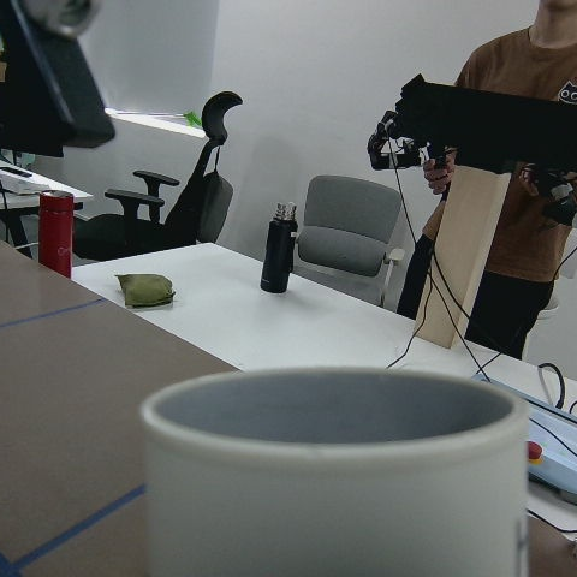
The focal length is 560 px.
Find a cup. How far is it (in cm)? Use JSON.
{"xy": [315, 471], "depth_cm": 14.8}
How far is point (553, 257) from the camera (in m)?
1.504
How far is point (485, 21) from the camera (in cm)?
225.4
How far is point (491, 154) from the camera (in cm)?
111.7
